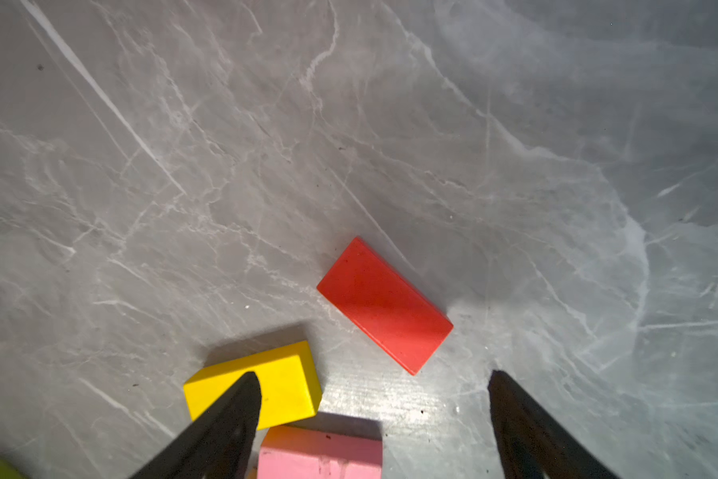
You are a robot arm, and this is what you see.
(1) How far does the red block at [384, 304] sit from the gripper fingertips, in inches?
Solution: The red block at [384, 304] is 1.4 in away.
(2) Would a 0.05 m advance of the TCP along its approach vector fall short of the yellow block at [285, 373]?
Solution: No
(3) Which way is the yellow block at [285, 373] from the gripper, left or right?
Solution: Left!
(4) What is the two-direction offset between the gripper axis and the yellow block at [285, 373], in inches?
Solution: Move the gripper 1.6 in to the left and 1.1 in down.
